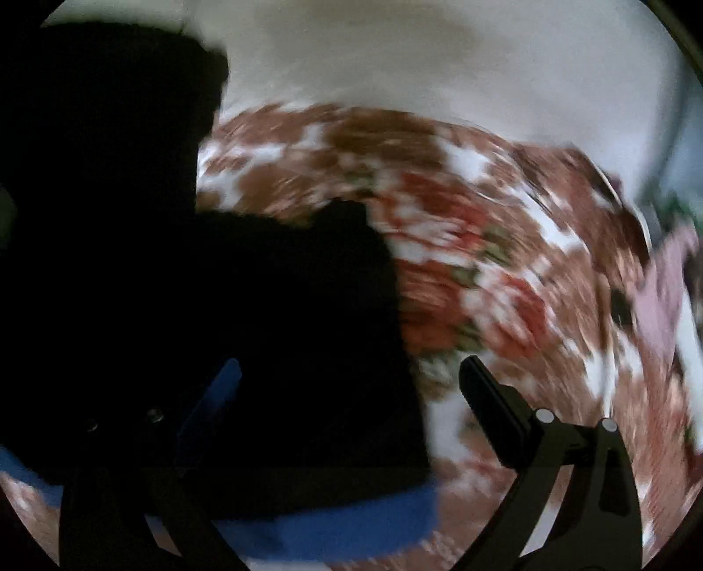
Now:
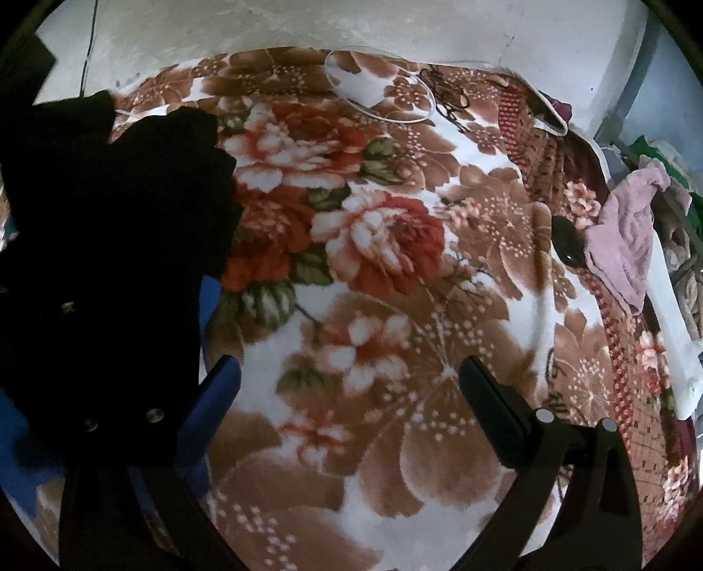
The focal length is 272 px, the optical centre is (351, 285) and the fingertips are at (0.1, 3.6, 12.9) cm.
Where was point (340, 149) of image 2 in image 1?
[463, 228]
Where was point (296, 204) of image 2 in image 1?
[442, 278]
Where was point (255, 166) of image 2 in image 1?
[396, 235]
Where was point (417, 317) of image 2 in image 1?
[538, 375]
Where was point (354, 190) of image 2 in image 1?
[483, 270]
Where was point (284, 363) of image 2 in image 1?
[460, 415]
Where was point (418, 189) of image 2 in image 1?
[522, 268]
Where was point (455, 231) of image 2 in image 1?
[552, 307]
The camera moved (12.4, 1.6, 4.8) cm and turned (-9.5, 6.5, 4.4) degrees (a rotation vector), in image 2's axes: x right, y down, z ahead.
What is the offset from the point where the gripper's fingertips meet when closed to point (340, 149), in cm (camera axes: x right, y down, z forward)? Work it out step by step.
Match in image 1: (463, 228)
Lens distortion: too large to triangulate
Depth ≈ 30.4 cm
Right of the camera ≈ -1.4 cm
Down from the camera ≈ -16.7 cm
Offset = (right, down, depth) − fingertips = (-1.4, -16.7, 30.4) − (0.1, 3.6, 12.9) = (-1.5, -20.3, 17.5) cm
Between the fingers? no
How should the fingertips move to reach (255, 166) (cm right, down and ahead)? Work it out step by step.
Match in image 1: (396, 235)
Lens distortion: too large to triangulate
Depth ≈ 28.0 cm
Right of the camera ≈ -11.3 cm
Down from the camera ≈ -13.8 cm
Offset = (right, down, depth) − fingertips = (-11.3, -13.8, 28.0) − (0.1, 3.6, 12.9) = (-11.4, -17.4, 15.1) cm
Between the fingers? no
